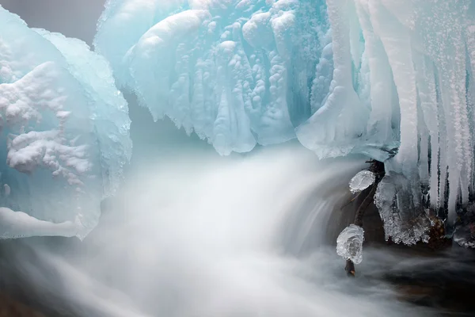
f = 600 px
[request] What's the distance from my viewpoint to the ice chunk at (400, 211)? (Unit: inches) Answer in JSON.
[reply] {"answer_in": 64.1}
